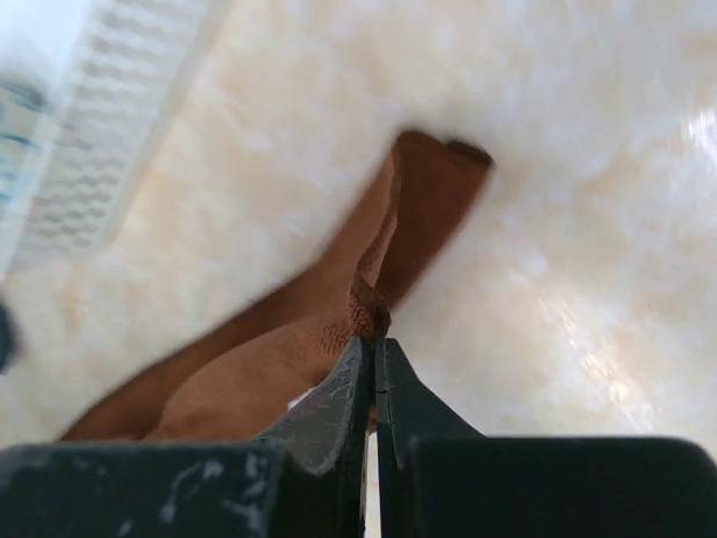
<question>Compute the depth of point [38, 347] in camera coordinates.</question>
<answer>0.480 meters</answer>
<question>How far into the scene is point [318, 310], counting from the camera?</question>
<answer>0.327 meters</answer>
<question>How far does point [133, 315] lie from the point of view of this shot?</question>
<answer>0.413 meters</answer>
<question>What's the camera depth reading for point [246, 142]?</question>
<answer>0.334 meters</answer>
